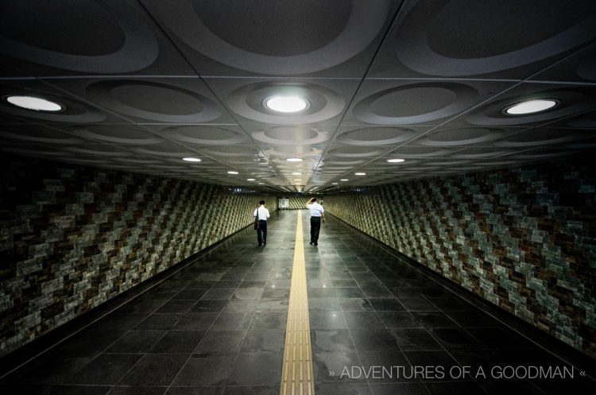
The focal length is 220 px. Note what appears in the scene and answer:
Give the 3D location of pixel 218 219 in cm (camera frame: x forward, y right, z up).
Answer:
(923, -333, -93)

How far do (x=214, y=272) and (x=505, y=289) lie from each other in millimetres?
5983

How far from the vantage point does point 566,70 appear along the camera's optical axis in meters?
1.03

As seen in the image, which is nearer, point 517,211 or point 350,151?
point 350,151

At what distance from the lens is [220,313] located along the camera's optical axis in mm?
3623

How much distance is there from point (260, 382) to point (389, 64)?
2945 millimetres

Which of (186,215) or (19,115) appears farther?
(186,215)

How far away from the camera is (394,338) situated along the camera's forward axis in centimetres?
299

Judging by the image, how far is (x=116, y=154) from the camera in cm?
284

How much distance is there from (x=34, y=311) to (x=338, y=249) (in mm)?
7082

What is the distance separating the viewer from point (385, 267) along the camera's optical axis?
19.8ft

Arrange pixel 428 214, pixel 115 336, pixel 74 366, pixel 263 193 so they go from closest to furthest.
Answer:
pixel 74 366 < pixel 115 336 < pixel 428 214 < pixel 263 193

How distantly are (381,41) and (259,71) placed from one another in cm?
56

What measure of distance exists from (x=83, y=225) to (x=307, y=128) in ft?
13.6

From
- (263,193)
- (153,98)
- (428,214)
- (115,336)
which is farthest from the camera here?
(263,193)

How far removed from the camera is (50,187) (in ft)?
10.4

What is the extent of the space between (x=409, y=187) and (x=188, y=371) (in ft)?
22.0

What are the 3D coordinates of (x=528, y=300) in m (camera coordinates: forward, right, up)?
(3.35, 3.50, -1.55)

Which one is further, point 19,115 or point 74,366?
point 74,366

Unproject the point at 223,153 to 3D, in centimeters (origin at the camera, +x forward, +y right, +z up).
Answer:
(303, -102, 60)

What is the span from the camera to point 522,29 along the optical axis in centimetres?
81

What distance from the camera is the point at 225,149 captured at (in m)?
2.77

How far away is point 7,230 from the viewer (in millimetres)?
2691
